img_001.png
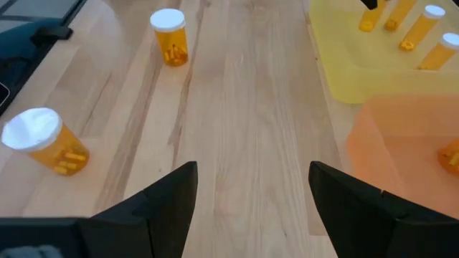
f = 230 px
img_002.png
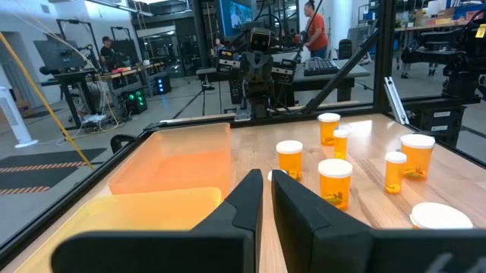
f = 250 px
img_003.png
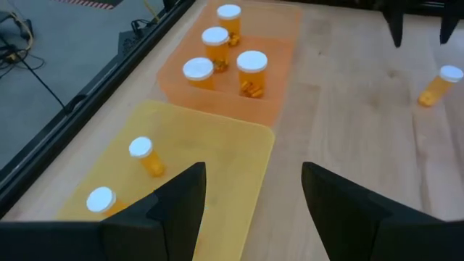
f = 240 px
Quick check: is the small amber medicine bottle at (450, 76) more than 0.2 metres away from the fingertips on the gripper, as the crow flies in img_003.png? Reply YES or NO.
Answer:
YES
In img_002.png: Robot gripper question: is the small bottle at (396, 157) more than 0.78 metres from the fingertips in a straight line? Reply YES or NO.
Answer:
NO
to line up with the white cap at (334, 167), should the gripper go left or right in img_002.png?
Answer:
right
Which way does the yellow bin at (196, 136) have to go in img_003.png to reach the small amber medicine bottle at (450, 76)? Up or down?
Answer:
up
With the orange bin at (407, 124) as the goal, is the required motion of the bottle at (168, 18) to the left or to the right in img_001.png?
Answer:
right
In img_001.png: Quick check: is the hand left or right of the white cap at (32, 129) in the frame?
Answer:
right
